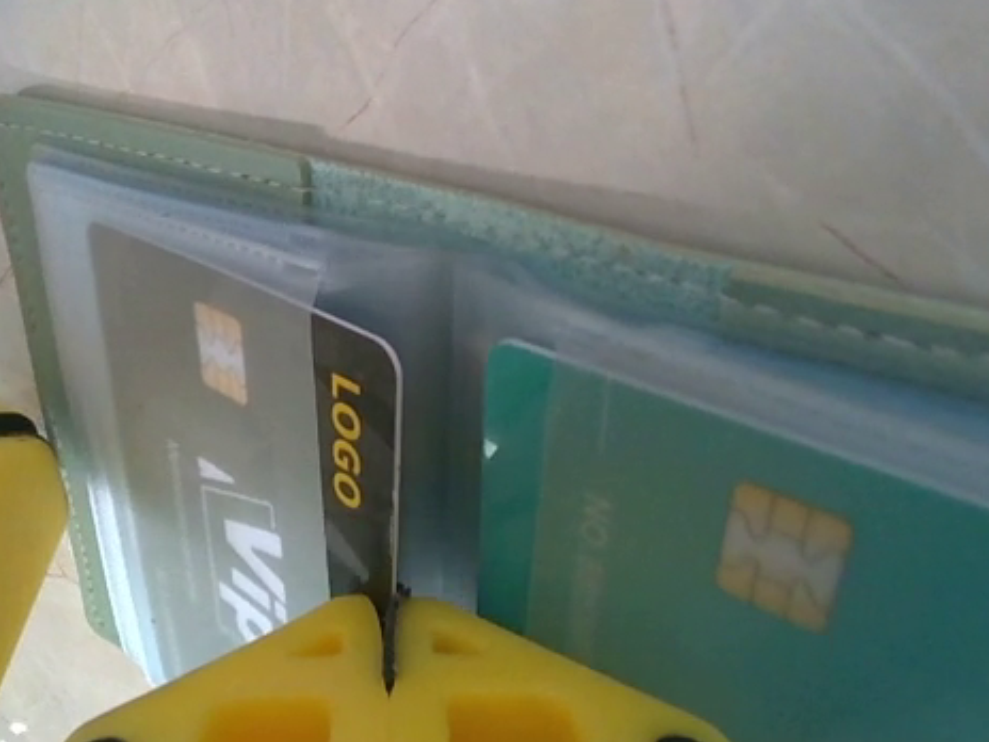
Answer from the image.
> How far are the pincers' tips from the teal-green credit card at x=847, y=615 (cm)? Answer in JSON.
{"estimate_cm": 4.7}
